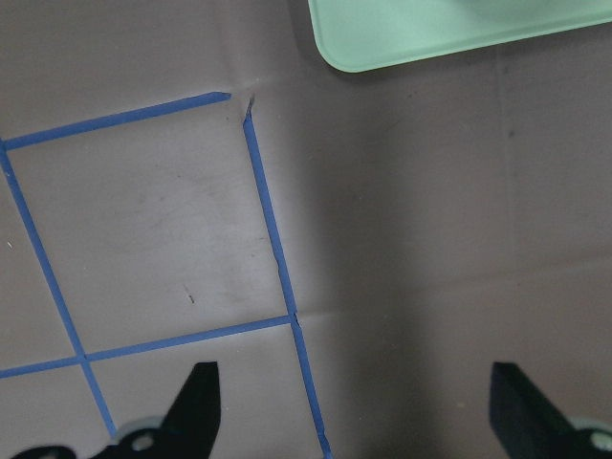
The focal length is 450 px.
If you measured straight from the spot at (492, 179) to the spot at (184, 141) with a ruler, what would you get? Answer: ~0.306 meters
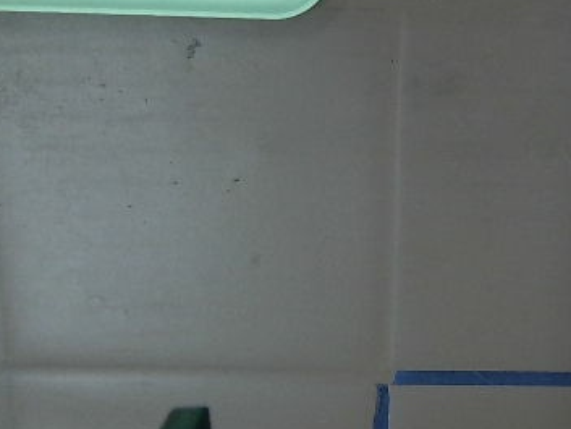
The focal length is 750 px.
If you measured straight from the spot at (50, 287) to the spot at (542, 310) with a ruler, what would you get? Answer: ~0.303 meters
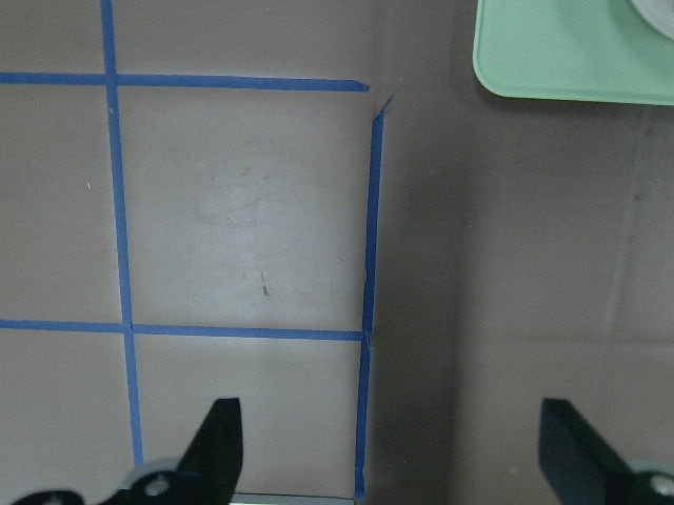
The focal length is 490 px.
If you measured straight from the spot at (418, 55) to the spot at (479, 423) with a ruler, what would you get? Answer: ~0.375 meters
